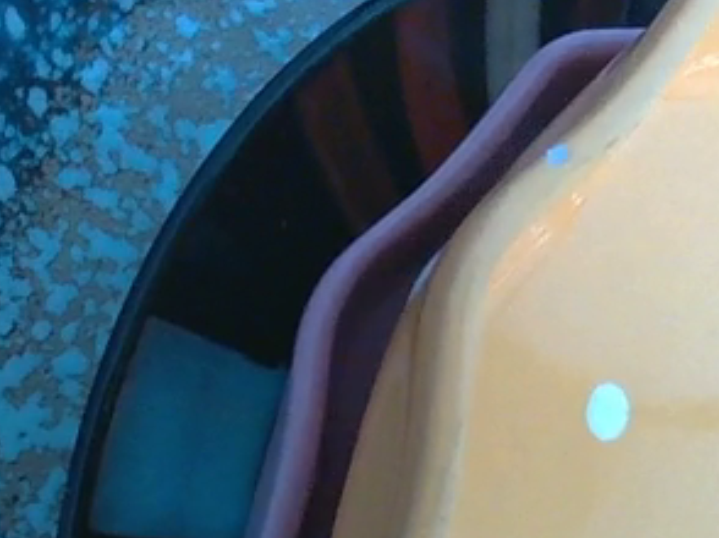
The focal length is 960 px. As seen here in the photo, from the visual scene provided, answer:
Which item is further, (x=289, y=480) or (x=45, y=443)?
(x=45, y=443)

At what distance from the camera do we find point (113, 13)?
0.470 feet

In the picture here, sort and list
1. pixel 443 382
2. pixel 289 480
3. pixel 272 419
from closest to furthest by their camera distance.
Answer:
pixel 443 382 → pixel 289 480 → pixel 272 419

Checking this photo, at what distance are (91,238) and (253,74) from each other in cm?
4.0

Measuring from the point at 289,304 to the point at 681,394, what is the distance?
2.24 inches

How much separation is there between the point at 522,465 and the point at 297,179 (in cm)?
4.9

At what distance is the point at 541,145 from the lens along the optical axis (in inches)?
3.96

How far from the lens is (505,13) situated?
0.506ft

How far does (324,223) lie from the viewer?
137 millimetres

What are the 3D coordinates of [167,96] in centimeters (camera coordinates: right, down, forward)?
(-3.0, -2.6, 15.0)

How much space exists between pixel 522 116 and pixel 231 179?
0.039 meters

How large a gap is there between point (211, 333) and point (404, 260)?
27 millimetres

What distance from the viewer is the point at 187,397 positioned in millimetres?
121

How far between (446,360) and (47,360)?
0.072m

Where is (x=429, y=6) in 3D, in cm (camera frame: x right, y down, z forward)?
(1.0, -3.8, 14.5)

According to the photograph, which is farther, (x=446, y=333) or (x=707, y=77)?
(x=707, y=77)

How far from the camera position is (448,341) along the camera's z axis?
8.7 cm

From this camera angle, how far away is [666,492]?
0.133m

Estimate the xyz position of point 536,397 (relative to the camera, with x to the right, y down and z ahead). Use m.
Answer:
(0.022, 0.016, 0.121)

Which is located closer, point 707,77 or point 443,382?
point 443,382

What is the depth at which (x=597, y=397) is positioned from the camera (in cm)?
12.7

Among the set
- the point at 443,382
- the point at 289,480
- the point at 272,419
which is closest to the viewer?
the point at 443,382

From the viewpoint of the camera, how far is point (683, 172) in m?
0.139
